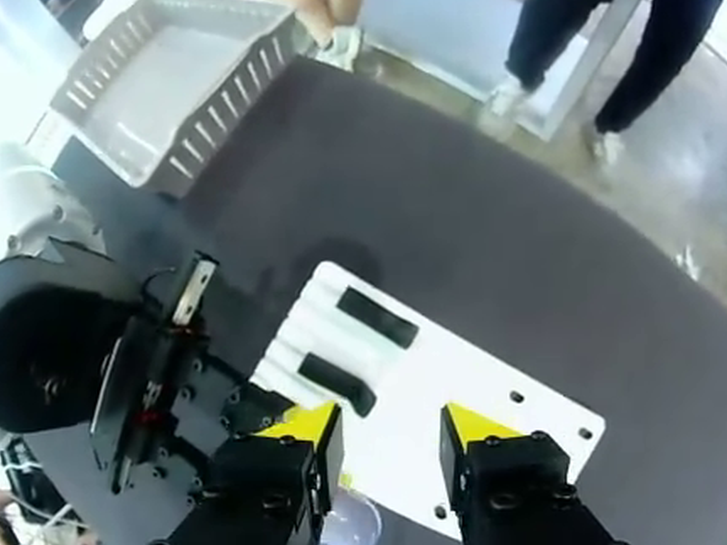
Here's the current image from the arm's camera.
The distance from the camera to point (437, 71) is 111 cm.
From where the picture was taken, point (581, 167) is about 101 cm away.
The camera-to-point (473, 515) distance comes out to 6 cm.
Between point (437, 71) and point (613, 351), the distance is 116 cm.
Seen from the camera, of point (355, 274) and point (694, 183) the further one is point (694, 183).
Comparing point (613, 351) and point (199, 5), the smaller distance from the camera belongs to point (613, 351).
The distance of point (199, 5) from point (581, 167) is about 117 cm.
